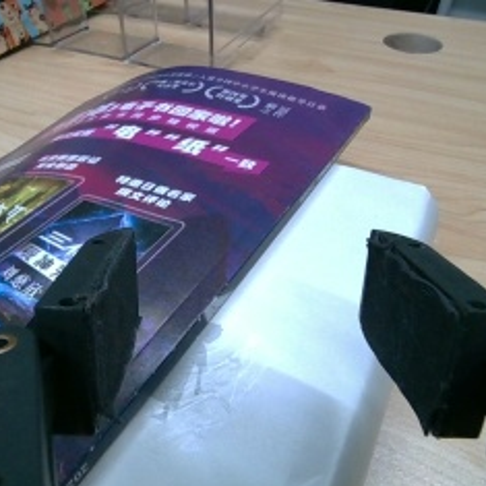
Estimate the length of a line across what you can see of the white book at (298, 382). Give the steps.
True span ≈ 5.6 cm
Edges: (216, 315), (375, 445)
Apparent span = √((375 - 216)² + (445 - 315)²) = 205 px
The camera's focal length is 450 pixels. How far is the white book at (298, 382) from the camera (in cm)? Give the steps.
Distance = focal length · true span / apparent span = 450 · 5.6 / 205 = 12.3 cm
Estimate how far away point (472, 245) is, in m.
0.211
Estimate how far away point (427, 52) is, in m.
0.379
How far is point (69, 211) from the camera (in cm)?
16.1
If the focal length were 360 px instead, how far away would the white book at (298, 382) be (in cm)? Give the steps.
Distance = focal length · true span / apparent span = 360 · 5.6 / 205 = 9.8 cm
